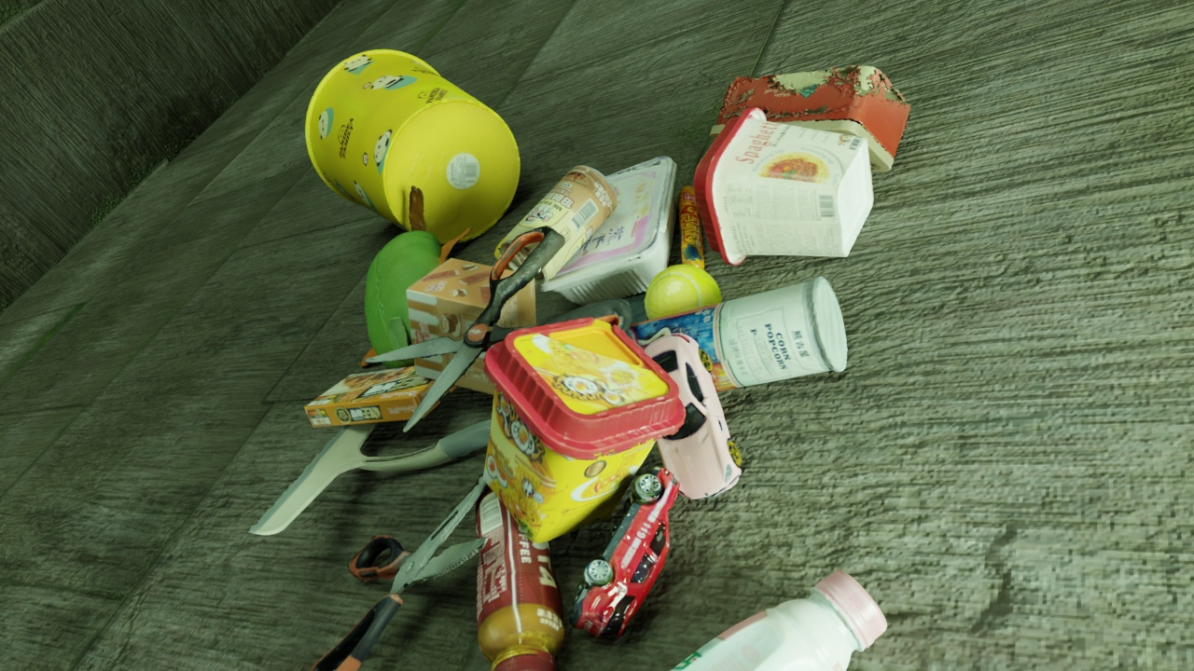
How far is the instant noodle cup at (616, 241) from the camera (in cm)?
87.1
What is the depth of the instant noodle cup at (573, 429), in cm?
59.4
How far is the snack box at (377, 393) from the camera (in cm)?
85.5
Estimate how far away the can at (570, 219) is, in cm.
81.9
